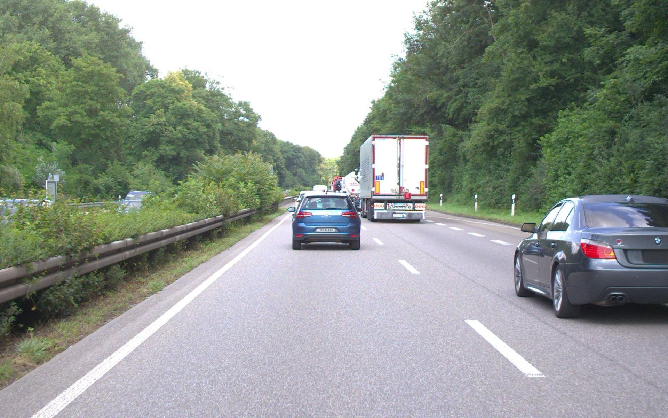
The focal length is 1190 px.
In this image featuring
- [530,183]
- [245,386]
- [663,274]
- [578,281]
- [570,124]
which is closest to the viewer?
[245,386]

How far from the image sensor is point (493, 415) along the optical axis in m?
8.06

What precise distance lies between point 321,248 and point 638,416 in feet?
72.0

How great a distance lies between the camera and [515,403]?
846 centimetres

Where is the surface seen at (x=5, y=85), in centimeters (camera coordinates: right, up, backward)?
(-2176, 789, -7942)

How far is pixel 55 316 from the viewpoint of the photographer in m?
13.8

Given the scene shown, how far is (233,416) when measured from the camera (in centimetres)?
803

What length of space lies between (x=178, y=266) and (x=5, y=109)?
6080 centimetres

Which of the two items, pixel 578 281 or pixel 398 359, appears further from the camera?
pixel 578 281

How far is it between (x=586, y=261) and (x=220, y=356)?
4.03 metres

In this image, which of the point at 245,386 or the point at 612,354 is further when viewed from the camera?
the point at 612,354

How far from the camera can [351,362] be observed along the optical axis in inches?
412

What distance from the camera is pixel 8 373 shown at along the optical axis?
9385mm

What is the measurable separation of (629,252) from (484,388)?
3800 mm

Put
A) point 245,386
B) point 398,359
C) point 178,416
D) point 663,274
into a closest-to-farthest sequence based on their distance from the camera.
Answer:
point 178,416
point 245,386
point 398,359
point 663,274

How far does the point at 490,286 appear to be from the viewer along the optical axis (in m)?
18.7

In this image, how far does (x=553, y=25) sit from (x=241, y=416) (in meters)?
57.7

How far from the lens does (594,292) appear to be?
1241 cm

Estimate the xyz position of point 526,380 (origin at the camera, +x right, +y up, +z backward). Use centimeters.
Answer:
(155, -140, -953)

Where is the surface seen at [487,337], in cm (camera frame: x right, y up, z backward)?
(159, -134, -1218)

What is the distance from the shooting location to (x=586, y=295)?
1333 cm

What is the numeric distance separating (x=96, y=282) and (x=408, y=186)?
39024 mm

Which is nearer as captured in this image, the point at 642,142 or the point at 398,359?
the point at 398,359
